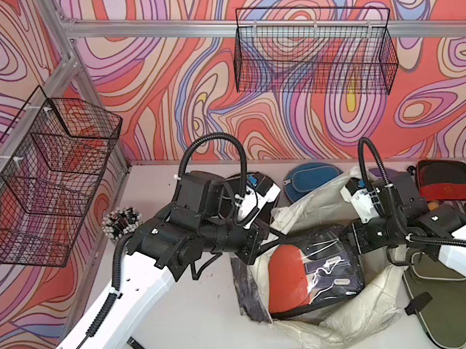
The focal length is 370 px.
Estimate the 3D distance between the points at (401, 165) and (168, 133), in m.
0.759
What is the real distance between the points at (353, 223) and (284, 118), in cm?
54.4
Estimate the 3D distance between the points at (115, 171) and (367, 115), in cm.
82.9
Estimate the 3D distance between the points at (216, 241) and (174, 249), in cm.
10.7
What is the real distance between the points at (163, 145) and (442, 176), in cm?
89.1
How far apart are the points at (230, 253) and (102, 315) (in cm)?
22.5
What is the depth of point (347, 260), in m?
0.791
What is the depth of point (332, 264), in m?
0.795
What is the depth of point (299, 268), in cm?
82.8
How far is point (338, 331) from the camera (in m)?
0.753
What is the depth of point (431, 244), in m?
0.564
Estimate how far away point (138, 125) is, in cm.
114.5
